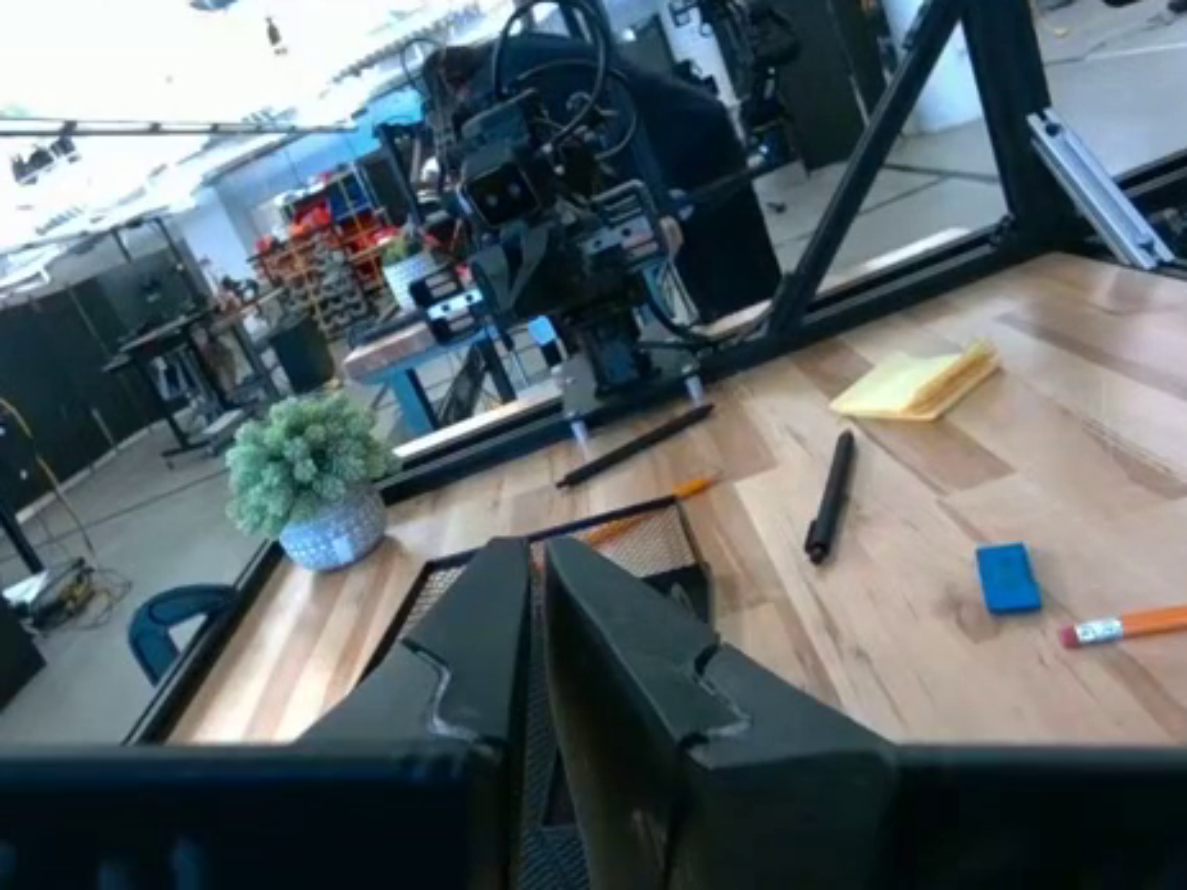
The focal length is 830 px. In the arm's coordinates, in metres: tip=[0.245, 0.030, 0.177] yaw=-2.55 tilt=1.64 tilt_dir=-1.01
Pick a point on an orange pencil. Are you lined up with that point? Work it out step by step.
Orange pencil: at (1137, 629)
Spot straight below the gripper: below the picture
Gap right in the picture ~ 0.177 m
Gap up in the picture ~ 0.182 m
Picture right, in the arm's axes = (cos(yaw), sin(yaw)) = (cos(-2.55), sin(-2.55)) = (-0.830, -0.558)
Picture up, in the arm's axes = (-sin(yaw), cos(yaw)) = (0.558, -0.830)
Move = gap right * picture right + gap up * picture up = 0.177 * (-0.830, -0.558) + 0.182 * (0.558, -0.830) = (-0.045, -0.250) m
New position = tip + move = (0.245, 0.030) + (-0.045, -0.250) = (0.200, -0.220) m
Length of the move = sqrt((-0.045)**2 + (-0.250)**2) = 0.254 m
Lined up (within 0.02 m)? 0.254 >= 0.02, so no
